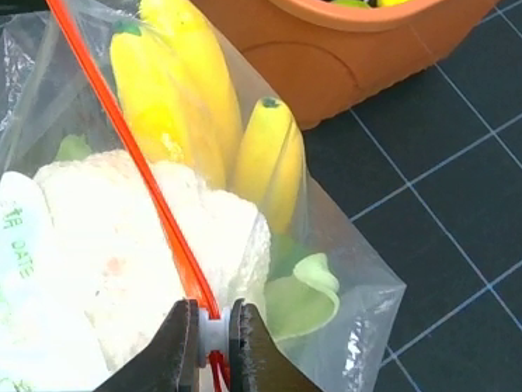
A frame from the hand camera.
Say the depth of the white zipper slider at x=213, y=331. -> Around 134 mm
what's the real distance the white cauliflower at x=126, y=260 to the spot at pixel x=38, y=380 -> Around 42 mm
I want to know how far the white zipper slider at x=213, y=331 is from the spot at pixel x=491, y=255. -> Around 403 mm
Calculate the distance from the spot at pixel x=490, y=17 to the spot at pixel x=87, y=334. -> Around 568 mm
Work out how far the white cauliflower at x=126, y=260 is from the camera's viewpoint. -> Around 160 mm
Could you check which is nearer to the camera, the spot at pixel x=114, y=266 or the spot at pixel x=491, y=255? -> The spot at pixel x=114, y=266
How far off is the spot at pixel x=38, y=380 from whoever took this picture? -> Around 149 mm
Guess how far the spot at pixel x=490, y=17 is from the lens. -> Around 592 mm
